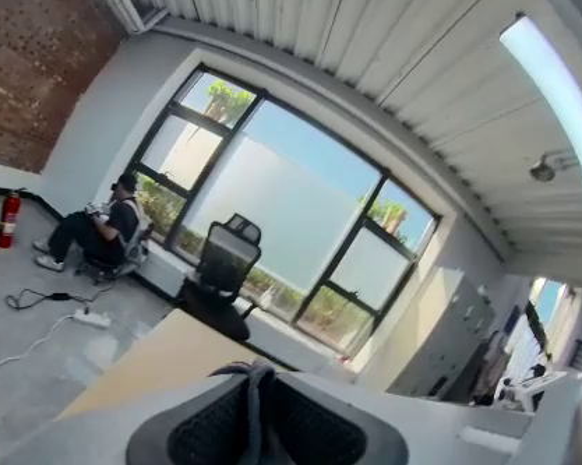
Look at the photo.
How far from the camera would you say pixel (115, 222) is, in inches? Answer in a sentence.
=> The camera sees pixel (115, 222) at a depth of 51.5 inches.
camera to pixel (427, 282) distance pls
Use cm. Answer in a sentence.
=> The estimated depth of pixel (427, 282) from the camera is 205.0 centimetres.
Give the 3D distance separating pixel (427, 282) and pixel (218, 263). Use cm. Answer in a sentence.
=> The Euclidean distance from pixel (427, 282) to pixel (218, 263) measures 210.5 centimetres.
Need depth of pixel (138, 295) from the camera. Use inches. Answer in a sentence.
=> Pixel (138, 295) is at a depth of 61.7 inches.
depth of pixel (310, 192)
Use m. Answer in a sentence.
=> Pixel (310, 192) appears at a camera distance of 2.347 metres.
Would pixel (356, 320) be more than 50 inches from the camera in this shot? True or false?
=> true
